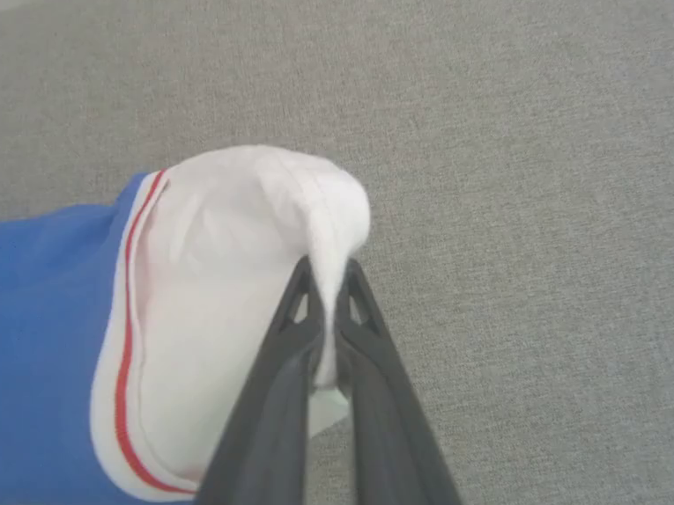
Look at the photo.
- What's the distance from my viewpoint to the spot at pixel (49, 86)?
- Close to 249 mm.
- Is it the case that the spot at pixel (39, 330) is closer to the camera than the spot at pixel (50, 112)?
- Yep.
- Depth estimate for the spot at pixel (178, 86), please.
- About 239 mm.
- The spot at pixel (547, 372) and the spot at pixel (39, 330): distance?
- Straight line: 222 mm.
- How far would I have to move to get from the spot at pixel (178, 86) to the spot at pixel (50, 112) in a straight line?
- Estimated: 81 mm.
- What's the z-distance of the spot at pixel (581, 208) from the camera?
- It's roughly 209 mm from the lens.
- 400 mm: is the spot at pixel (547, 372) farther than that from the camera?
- Nope.
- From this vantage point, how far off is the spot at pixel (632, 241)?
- About 206 mm from the camera.
